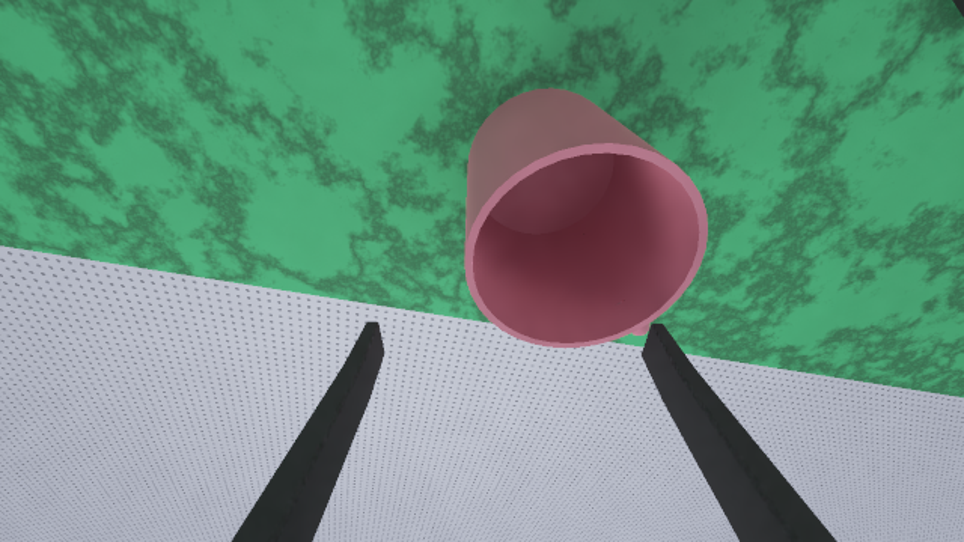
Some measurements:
end effector approach offset of pixel (142,86): 110 mm
distance, fingertips to the mug: 124 mm
gripper advance to level with pixel (890,315): 131 mm
tool tip to pixel (945,223) along axis: 129 mm
pixel (945,223) left-right relation to gripper: right
